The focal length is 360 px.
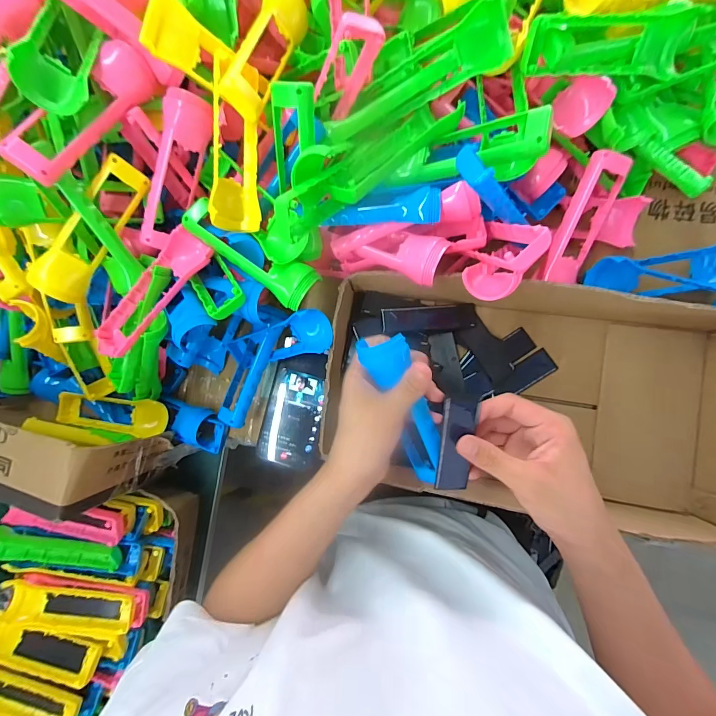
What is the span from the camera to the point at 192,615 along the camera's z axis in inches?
13.93

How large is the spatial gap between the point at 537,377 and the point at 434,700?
330mm

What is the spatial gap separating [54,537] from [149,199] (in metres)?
0.434

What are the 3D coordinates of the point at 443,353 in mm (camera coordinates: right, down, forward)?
(102, -5, 440)

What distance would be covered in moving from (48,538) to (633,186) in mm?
840

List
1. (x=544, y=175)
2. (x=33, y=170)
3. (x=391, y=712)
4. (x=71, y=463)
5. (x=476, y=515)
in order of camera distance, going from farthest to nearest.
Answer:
(x=476, y=515), (x=544, y=175), (x=71, y=463), (x=33, y=170), (x=391, y=712)

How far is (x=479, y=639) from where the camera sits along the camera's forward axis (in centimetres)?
26.5

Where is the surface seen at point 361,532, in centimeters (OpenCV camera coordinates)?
(0.3, 20.9, 42.8)

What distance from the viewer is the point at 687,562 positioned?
1.252 m

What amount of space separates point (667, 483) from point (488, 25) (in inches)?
20.19

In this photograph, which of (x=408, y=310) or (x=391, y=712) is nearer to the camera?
(x=391, y=712)

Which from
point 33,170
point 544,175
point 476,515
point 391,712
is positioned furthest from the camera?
point 476,515

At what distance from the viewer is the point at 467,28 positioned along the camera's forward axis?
13.38 inches

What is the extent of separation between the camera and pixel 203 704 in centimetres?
25.2

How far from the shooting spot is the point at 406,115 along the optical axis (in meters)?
0.379

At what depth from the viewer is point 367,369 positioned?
0.320m

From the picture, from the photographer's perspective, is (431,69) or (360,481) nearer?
(360,481)

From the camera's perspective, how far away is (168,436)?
46.7 cm

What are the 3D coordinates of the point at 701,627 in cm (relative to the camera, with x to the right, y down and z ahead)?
(115.1, 90.7, 125.3)

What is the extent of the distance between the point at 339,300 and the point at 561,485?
269mm

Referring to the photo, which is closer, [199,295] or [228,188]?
[228,188]

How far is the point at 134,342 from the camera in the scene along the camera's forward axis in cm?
38.0

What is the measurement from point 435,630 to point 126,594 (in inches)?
15.39
